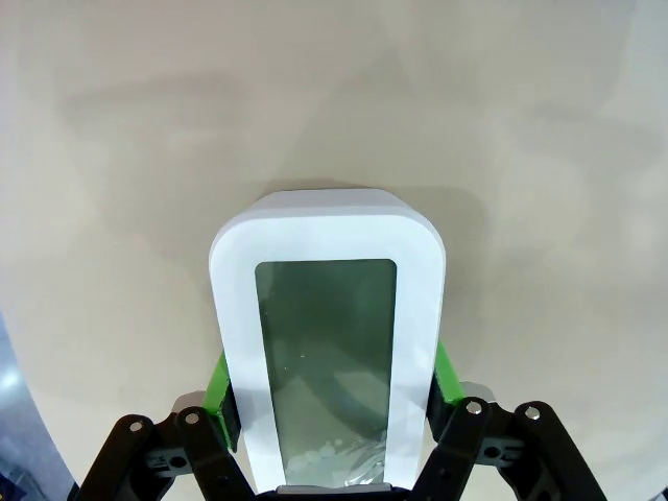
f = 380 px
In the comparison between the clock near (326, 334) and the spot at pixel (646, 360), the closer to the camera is the clock near (326, 334).
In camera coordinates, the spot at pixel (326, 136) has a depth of 5 inches.
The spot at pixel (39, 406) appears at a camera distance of 8 inches.
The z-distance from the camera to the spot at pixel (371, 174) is 6 inches.
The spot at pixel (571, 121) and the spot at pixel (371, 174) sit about 4 inches from each other.
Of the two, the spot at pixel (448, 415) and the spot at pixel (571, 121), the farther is the spot at pixel (571, 121).
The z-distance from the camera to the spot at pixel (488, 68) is 5 inches.
